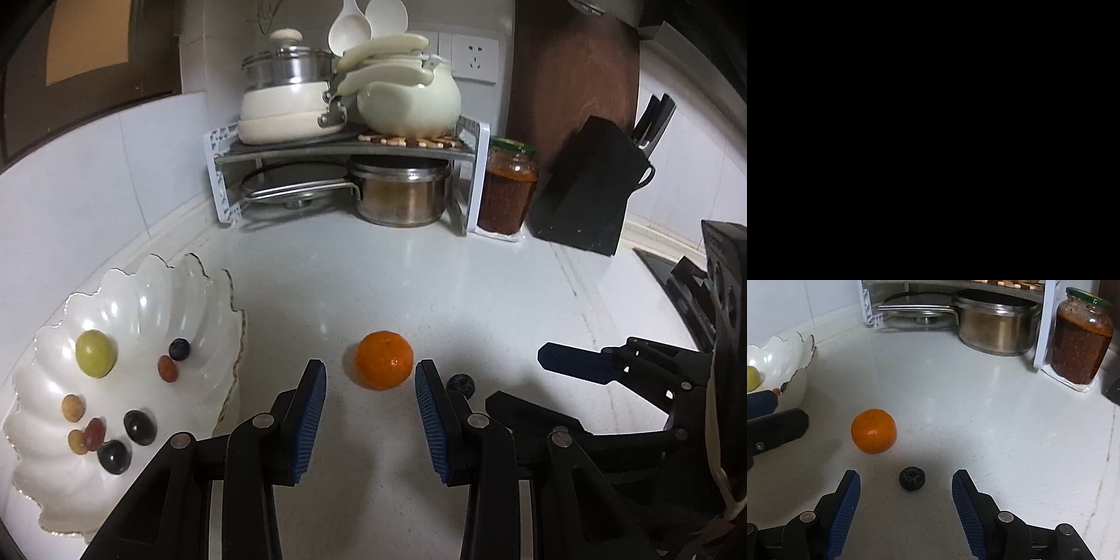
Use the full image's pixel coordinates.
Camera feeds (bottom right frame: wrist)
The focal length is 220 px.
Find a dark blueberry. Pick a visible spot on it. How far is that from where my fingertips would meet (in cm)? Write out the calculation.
Where the fingertips would meet: pixel (908, 475), depth: about 12.9 cm
Dark blueberry: pixel (912, 478), depth: about 17.6 cm
Ahead = object depth - fingertip depth = 17.6 - 12.9 = 4.7 cm
Right of the fingertips: about 0.4 cm
Down from the fingertips: about 1.6 cm
Distance = sqrt(ahead^2 + right^2 + down^2) = sqrt(4.7^2 + 0.4^2 + 1.6^2) = 5.0 cm
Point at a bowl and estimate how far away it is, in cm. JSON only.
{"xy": [789, 356], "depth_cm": 34.1}
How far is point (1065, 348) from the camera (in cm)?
25.6
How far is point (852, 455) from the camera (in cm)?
21.6
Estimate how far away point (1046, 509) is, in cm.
14.8
